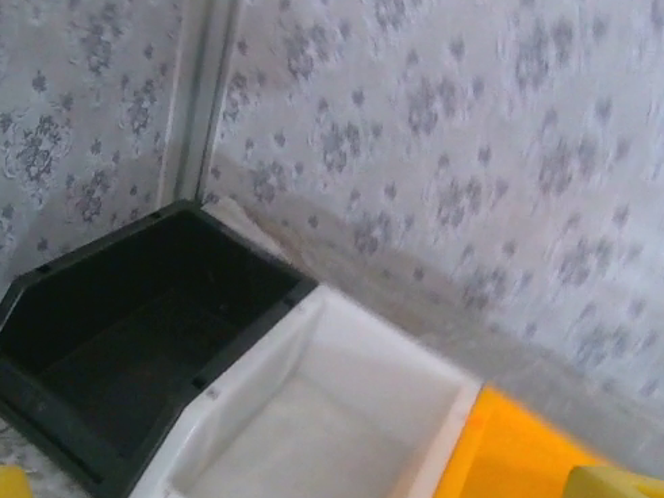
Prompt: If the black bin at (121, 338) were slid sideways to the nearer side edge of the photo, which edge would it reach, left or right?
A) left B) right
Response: A) left

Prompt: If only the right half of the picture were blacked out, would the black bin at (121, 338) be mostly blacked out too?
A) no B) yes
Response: A) no

